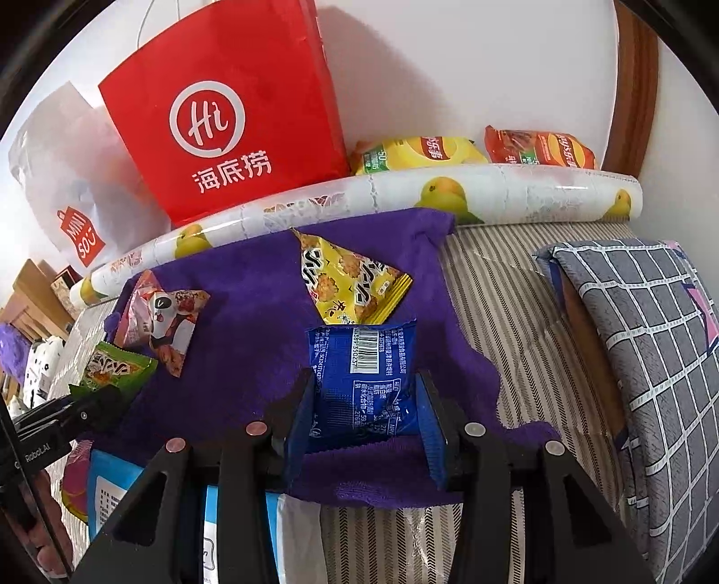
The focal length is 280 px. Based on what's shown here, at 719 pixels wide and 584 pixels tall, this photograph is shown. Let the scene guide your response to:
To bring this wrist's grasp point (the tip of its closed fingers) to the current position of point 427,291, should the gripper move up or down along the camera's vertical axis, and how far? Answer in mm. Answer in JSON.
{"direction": "up", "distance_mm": 47}

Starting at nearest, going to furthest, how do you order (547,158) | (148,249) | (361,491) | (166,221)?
(361,491), (148,249), (547,158), (166,221)

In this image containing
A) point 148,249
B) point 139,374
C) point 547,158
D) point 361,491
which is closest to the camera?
point 361,491

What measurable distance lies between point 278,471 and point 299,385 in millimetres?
40

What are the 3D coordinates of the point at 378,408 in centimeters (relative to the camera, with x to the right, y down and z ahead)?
(0.5, 4.0, 10.6)

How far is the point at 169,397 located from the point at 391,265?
21.2 cm

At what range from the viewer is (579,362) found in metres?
0.15

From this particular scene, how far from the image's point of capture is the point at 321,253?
0.561 ft

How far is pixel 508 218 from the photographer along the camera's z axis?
0.24 metres

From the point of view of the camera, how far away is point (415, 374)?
0.365ft

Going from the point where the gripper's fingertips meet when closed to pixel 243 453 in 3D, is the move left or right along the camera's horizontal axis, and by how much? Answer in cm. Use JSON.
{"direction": "left", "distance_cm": 3.4}

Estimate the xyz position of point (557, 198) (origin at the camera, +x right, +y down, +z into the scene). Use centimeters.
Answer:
(19.5, -11.0, 21.7)

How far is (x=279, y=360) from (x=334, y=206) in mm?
134

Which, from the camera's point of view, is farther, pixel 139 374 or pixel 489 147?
pixel 489 147

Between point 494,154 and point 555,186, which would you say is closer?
point 555,186

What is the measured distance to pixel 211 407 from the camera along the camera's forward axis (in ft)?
0.56

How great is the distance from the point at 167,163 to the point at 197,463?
0.30 m

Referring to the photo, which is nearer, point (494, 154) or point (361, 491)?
point (361, 491)

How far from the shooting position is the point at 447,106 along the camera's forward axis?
28.4 centimetres

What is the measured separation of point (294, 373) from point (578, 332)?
20.9 cm

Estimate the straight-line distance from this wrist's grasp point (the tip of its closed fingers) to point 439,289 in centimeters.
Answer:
7.8

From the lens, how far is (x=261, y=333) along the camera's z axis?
208 mm

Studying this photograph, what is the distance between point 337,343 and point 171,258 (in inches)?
9.45

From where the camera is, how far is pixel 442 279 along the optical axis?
0.18m

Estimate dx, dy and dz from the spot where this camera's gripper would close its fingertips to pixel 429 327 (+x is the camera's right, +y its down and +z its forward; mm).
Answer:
(37, -24, 37)

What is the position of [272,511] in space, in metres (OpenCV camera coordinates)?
(-0.036, 0.078, 0.081)

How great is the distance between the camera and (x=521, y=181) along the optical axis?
214mm
